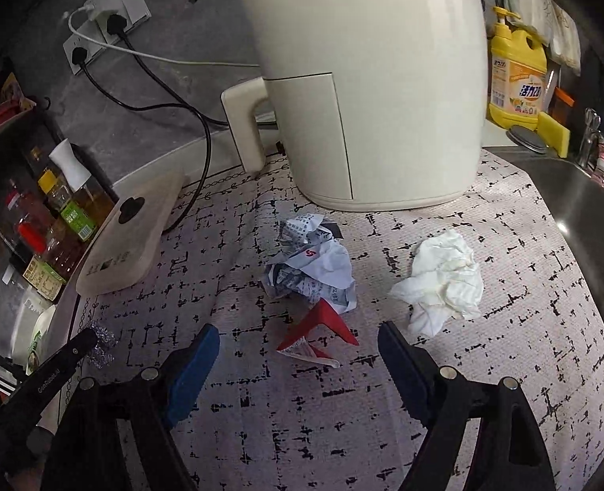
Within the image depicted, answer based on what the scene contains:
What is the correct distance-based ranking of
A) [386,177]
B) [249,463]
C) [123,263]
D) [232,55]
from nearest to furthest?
[249,463] < [386,177] < [123,263] < [232,55]

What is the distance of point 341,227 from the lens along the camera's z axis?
225 millimetres

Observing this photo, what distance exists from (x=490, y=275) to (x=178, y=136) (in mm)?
472

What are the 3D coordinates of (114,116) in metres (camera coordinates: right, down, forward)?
(-0.330, -0.237, 0.292)

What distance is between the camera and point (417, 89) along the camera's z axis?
0.406ft

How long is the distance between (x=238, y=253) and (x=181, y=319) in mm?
85

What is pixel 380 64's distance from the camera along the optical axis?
115 millimetres

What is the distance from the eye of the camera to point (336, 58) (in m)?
0.119

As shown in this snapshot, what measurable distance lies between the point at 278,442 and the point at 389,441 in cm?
7.1

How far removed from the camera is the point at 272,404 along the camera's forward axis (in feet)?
0.452

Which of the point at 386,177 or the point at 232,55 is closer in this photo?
the point at 386,177

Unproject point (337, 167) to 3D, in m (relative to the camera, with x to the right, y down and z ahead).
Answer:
(0.028, -0.062, 0.187)

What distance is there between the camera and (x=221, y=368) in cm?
16.1

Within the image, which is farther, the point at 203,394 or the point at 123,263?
the point at 123,263

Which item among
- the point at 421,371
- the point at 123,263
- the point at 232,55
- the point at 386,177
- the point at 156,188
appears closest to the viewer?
the point at 421,371

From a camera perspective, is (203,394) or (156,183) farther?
(156,183)

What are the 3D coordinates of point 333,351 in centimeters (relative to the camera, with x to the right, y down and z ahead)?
(2.2, 7.2, 15.4)

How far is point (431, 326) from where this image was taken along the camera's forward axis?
134mm

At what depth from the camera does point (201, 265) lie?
0.238m

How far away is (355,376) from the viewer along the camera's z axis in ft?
0.458

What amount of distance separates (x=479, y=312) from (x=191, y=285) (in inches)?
9.82

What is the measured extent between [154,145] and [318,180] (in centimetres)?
34.0

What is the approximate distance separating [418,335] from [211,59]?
424mm
